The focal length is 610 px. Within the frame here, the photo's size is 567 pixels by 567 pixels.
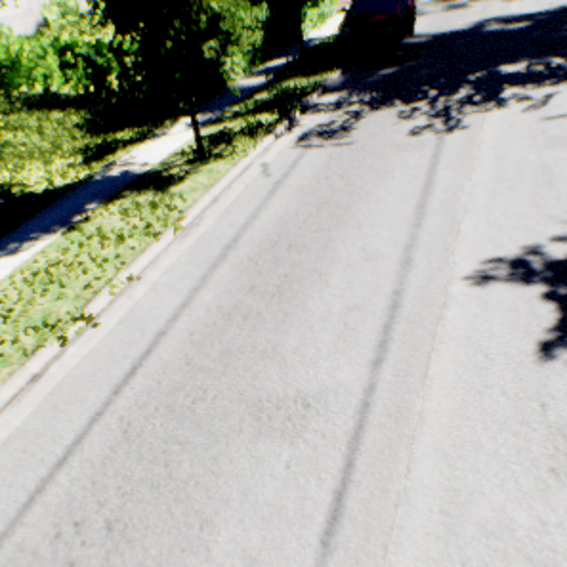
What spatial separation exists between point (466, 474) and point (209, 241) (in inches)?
236

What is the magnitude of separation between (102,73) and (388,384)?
49.6 ft

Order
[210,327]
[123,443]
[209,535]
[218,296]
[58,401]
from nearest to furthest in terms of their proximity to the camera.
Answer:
[209,535] < [123,443] < [58,401] < [210,327] < [218,296]

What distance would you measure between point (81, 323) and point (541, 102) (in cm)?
1089

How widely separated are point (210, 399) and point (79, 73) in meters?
15.9

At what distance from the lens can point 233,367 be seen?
6.62m

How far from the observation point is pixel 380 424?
18.0 feet

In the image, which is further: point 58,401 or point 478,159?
point 478,159

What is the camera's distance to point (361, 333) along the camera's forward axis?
6.85 m

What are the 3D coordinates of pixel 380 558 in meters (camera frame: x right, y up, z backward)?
(0.71, -2.01, -4.21)

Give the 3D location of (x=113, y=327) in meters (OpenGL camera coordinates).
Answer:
(-2.16, -0.60, -7.79)

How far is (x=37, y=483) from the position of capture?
5.44 meters

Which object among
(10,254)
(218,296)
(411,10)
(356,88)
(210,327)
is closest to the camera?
(210,327)

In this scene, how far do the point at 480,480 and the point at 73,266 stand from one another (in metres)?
6.69

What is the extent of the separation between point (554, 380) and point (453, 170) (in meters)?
5.91

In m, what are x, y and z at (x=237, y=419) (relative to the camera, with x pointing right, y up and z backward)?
(-0.45, -1.34, -5.83)

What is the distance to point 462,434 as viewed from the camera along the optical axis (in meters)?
5.22

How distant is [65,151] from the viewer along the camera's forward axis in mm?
15007

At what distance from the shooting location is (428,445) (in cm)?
516

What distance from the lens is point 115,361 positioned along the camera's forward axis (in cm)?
707

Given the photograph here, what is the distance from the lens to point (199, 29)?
1212 centimetres

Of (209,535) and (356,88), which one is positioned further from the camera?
(356,88)

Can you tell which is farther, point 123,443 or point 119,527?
point 123,443
